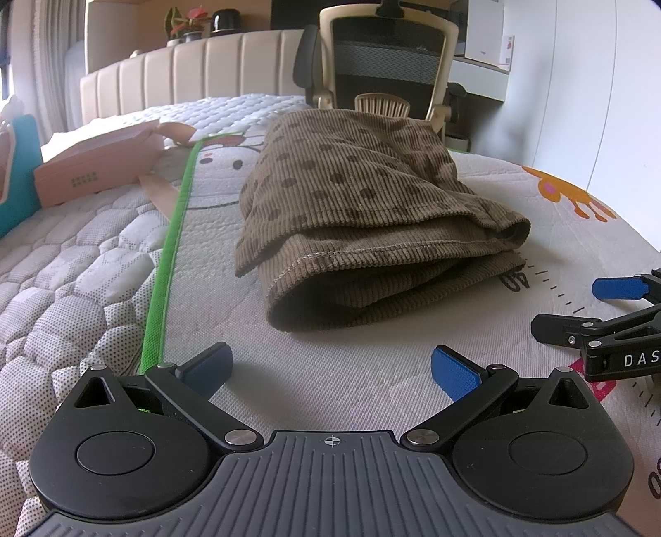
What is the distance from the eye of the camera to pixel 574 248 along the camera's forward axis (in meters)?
0.271

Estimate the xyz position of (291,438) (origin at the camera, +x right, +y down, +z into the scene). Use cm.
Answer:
(-1.0, 3.7, 6.4)

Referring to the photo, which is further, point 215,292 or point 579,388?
point 215,292

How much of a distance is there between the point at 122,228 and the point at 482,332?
0.345 m

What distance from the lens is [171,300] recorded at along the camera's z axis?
0.186m

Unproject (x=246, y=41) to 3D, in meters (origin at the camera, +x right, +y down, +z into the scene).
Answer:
(-0.423, -1.133, 1.141)

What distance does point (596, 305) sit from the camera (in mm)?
207

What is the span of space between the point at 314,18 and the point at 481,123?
3.789 feet

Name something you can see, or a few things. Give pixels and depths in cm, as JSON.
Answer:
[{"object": "folded brown garment", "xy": [367, 231], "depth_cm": 17.6}, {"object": "mat", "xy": [330, 351], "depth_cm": 16.6}]

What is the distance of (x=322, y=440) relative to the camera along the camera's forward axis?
2.49 inches

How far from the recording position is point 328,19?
78.7cm

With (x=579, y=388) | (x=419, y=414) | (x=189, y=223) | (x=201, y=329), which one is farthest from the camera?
(x=189, y=223)

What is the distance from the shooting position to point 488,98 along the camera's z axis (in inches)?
48.20

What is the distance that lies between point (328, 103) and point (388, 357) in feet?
3.621

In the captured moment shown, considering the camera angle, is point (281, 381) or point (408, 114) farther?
point (408, 114)

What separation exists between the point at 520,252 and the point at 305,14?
6.127 ft

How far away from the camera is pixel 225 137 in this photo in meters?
0.437

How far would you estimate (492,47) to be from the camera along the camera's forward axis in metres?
1.127
